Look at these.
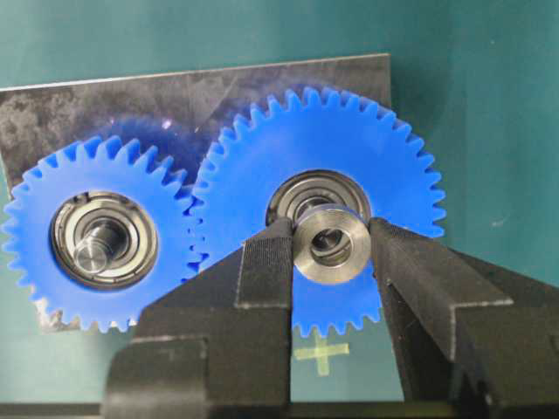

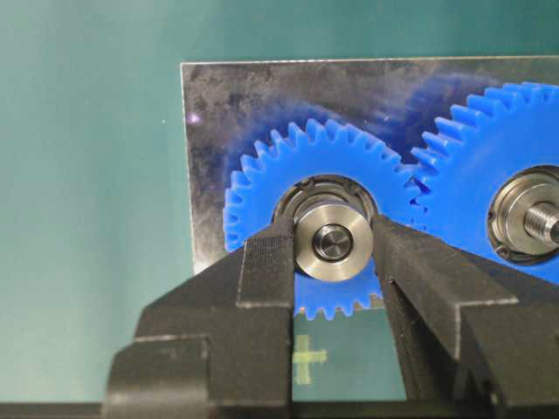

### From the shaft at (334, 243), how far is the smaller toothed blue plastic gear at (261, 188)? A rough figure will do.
3 cm

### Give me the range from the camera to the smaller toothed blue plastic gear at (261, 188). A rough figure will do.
18 cm

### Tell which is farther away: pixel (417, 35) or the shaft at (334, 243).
Pixel (417, 35)

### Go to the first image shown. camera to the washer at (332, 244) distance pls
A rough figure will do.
17 cm

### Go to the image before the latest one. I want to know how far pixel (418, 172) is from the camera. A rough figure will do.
19 cm

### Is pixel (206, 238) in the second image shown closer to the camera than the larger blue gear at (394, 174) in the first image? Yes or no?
No

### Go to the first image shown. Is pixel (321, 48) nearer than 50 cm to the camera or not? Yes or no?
Yes

